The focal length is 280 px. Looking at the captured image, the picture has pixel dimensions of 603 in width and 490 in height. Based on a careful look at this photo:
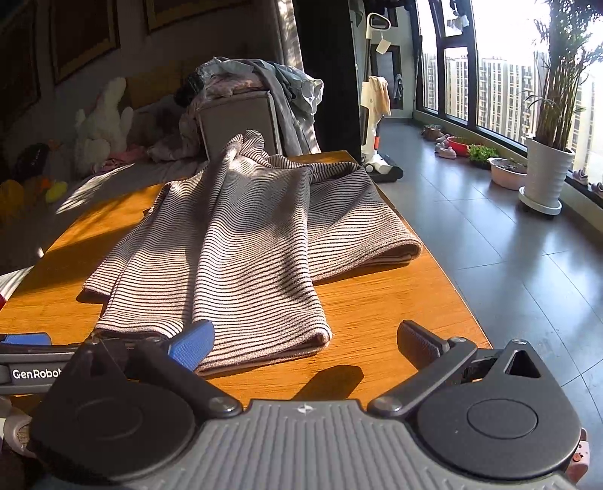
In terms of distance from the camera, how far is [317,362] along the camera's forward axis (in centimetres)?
16.6

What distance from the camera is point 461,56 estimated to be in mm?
1989

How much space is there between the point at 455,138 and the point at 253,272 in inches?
107.12

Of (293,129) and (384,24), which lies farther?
(384,24)

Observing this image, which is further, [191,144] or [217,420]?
[191,144]

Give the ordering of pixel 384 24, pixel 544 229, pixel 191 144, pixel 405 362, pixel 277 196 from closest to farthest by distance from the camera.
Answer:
1. pixel 405 362
2. pixel 277 196
3. pixel 191 144
4. pixel 544 229
5. pixel 384 24

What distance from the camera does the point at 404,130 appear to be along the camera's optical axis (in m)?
2.98

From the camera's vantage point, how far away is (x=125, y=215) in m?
0.41

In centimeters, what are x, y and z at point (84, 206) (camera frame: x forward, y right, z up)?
(88.2, -91.0, 20.2)

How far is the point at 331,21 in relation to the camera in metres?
0.97

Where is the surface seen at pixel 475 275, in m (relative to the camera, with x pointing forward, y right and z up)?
(0.936, 0.652, -0.076)

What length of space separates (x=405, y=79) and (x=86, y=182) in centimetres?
377.4

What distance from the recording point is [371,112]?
1501mm

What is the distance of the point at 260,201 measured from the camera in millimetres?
331

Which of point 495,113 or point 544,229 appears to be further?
point 495,113

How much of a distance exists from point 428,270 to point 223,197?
0.22 metres

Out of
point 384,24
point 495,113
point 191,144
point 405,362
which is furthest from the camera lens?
point 495,113

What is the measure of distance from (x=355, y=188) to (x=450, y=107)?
125.11 inches

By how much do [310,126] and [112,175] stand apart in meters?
0.92

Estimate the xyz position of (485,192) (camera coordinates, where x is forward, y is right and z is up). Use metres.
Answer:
(1.489, 1.141, 0.397)

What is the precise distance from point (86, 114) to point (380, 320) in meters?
1.98

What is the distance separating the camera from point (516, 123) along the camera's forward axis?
1.62 meters

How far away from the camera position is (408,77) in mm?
3074
